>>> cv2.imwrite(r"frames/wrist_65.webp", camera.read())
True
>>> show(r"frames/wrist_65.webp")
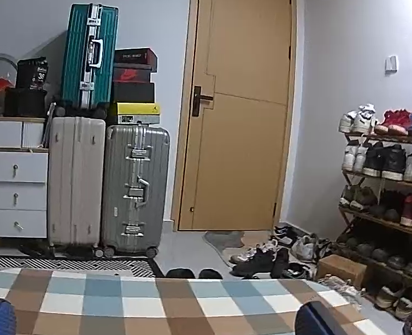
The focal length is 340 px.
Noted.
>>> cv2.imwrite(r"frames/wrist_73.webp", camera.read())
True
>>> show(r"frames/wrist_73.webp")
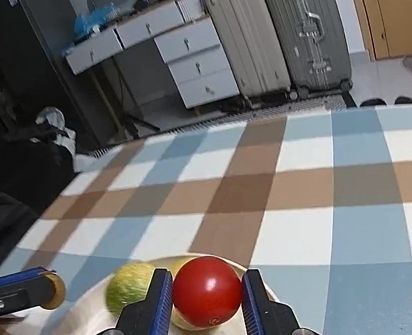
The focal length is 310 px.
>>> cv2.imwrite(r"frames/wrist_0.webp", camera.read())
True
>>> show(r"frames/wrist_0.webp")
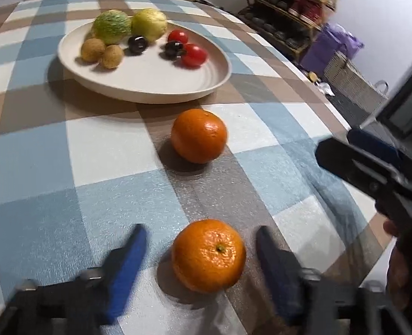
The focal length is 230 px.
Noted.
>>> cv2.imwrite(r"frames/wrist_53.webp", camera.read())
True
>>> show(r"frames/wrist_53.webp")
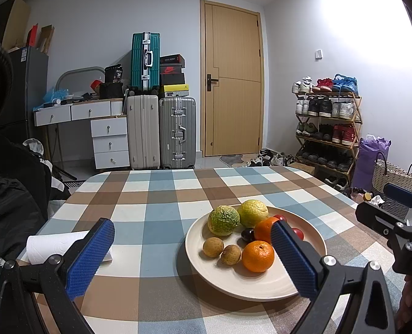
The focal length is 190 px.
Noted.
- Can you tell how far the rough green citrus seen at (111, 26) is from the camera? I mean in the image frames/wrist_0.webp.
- It's about 0.22 m away.
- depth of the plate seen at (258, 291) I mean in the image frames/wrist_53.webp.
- Depth: 0.17 m.
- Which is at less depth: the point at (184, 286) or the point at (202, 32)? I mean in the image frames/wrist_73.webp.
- Pretty sure it's the point at (184, 286).
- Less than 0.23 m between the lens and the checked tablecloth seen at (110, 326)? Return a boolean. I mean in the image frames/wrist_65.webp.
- False
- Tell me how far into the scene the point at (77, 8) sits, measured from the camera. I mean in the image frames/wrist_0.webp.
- Maybe 0.31 m.
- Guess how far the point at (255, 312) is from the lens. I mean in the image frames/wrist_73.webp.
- Roughly 0.09 m from the viewpoint.
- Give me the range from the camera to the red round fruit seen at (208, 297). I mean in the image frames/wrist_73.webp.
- Roughly 0.11 m.
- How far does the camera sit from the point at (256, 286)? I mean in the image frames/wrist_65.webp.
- Its depth is about 0.65 m.
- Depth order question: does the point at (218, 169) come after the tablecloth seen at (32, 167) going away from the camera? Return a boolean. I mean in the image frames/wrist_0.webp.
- True
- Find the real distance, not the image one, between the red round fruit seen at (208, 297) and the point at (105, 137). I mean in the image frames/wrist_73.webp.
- Looks like 2.22 m.
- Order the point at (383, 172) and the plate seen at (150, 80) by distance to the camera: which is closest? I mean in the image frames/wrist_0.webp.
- Pretty sure it's the point at (383, 172).
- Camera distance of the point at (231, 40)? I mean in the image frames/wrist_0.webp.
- 0.40 m, roughly.
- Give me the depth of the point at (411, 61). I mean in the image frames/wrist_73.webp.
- Roughly 1.73 m.
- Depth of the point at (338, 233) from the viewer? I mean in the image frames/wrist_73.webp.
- Estimated at 0.23 m.
